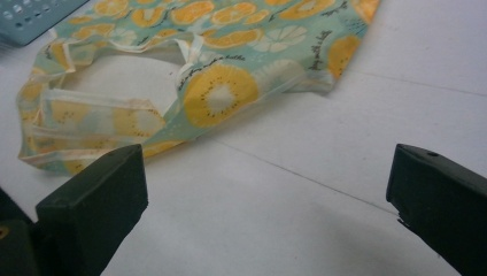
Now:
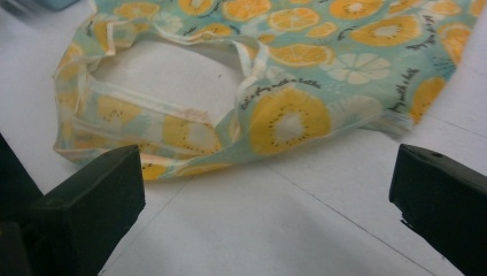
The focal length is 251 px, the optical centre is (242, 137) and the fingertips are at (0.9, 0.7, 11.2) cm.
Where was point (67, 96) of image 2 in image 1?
[32, 113]
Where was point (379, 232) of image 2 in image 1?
[311, 174]
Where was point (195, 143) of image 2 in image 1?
[144, 128]
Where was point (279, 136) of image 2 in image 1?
[213, 107]
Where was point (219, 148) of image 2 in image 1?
[162, 127]
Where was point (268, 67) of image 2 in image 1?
[202, 52]
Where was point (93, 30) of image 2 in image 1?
[52, 52]
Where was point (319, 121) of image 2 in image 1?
[247, 88]
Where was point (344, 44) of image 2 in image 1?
[272, 23]
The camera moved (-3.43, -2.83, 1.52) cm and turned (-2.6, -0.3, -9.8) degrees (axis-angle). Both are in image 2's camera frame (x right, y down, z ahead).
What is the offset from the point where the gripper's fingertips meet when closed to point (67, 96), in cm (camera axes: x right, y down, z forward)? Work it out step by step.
In image 1: (32, 113)
Lens distortion: small
With the camera's turn undone = (32, 113) rotated by (2.6, 0.3, 9.8) degrees = (41, 66)
Shift in y = 66 - 96 = -30 px
Pixels from centre = 66 - 137 = -71 px
Depth = (focal length * move down - pixels from centre * move ahead) / shift = (251 * (-2.83) - (-71) * 1.52) / (-30) = (-710.33 - (-107.92)) / (-30) = -602.41 / (-30) = 20.1 cm
Right of the camera: about -14.3 cm
Down from the camera: about -3.3 cm
Offset = (right, down, depth) - fingertips = (-14.3, -3.3, 20.1) - (0.9, 0.7, 11.2) = (-15.2, -4.0, 8.9) cm
Between the fingers? no
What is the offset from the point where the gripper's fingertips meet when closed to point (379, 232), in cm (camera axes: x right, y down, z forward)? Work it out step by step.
In image 1: (311, 174)
Lens distortion: small
With the camera's turn undone = (311, 174) rotated by (2.6, 0.3, 9.8) degrees = (306, 174)
Shift in x = 306 - 379 = -73 px
Pixels from centre = 306 - 242 = 64 px
Depth = (focal length * move right - pixels from centre * move ahead) / shift = (251 * (-3.43) - 64 * 1.52) / (-73) = (-860.93 - 97.28) / (-73) = -958.21 / (-73) = 13.1 cm
Right of the camera = (x - centre x) * depth / focal length = (379 - 242) * 13.1 / 251 = 7.2 cm
Down from the camera = (y - centre y) * depth / focal length = (232 - 137) * 13.1 / 251 = 5.0 cm
Offset = (right, down, depth) - fingertips = (7.2, 5.0, 13.1) - (0.9, 0.7, 11.2) = (6.3, 4.3, 1.9) cm
Between the fingers? no
